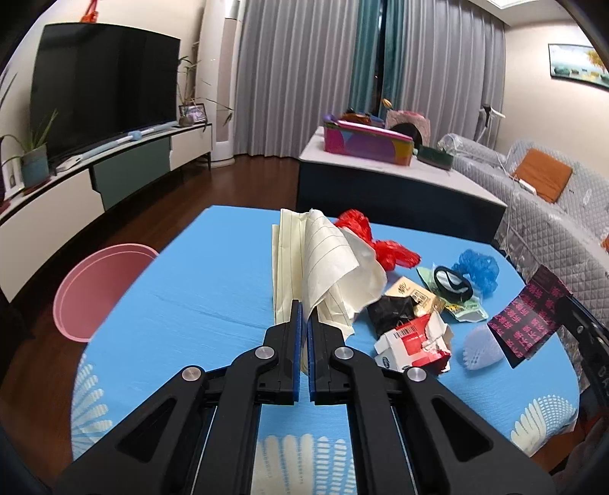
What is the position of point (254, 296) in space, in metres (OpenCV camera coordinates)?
(-0.062, 0.058, 0.278)

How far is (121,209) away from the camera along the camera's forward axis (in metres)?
1.092

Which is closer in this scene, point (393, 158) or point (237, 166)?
point (393, 158)

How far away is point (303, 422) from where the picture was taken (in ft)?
0.521

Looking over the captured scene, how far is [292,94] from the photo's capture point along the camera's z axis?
190.9cm

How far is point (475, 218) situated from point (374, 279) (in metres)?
0.470

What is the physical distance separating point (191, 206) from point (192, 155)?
48.4 cm

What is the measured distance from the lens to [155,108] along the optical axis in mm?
1039

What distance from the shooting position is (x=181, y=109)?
4.298 ft

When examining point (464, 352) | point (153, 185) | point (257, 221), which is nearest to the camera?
point (464, 352)

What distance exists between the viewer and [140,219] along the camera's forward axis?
101.7cm

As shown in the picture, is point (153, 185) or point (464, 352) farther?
point (153, 185)

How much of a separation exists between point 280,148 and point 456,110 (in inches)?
76.57

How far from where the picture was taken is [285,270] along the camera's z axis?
0.461ft

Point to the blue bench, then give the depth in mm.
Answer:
(198, 289), 270 mm

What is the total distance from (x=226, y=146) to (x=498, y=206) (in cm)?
195.3

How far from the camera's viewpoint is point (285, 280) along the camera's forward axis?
0.138 m

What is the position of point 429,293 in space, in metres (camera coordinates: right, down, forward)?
(0.163, 0.059, 0.271)
